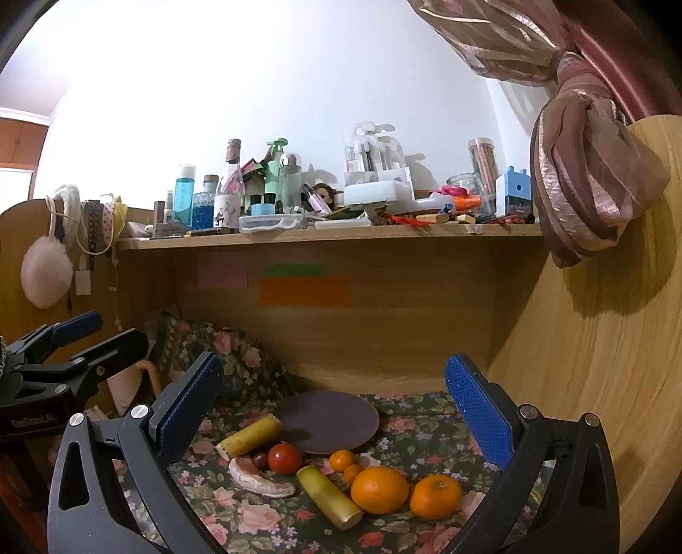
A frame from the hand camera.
As far as I can tell, the point at column 543, row 257 is 0.29 m from the camera.
As far as I can tell, the point at column 513, row 116 is 0.37 m from the camera.
As far as I can tell, the point at column 454, row 491 is 0.20 m from the camera.
As far as I can tell, the point at column 453, row 285 is 0.50 m from the camera.
As far as I can tell, the point at column 353, row 102 is 0.50 m from the camera.
As far as I can tell, the point at column 409, row 474 is 0.29 m from the camera.
The distance from the camera to the point at column 551, row 268 is 0.27 m.
